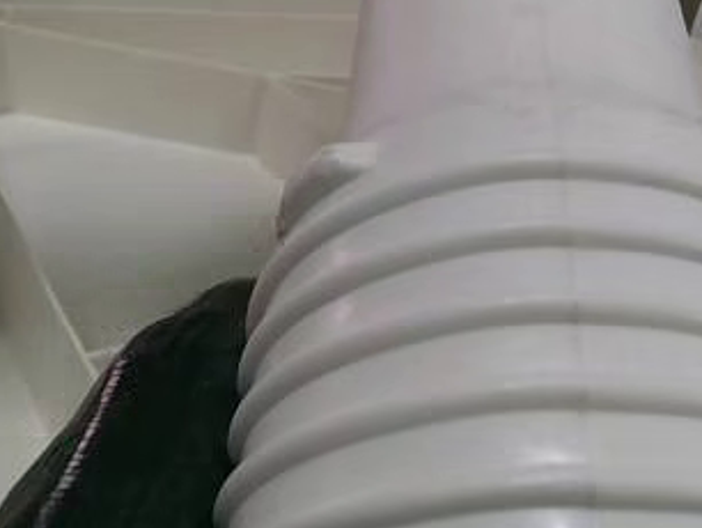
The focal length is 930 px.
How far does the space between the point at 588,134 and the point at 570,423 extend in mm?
20

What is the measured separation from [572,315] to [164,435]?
30 millimetres

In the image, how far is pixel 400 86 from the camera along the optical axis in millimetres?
74

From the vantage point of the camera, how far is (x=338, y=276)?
6.3cm

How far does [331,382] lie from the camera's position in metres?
0.061

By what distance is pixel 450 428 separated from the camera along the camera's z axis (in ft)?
0.184

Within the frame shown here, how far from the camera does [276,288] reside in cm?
7.0

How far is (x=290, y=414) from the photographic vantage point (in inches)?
2.48

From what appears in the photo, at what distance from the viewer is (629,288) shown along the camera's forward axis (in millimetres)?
57

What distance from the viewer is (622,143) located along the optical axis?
62 mm

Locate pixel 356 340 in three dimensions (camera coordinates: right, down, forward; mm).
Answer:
(0, 5, 60)

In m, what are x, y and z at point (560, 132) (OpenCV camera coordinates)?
(0.014, -0.009, 0.062)

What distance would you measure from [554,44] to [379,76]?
15 mm

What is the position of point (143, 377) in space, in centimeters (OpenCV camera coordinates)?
(-1.5, 0.8, 7.1)

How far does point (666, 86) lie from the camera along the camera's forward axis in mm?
71
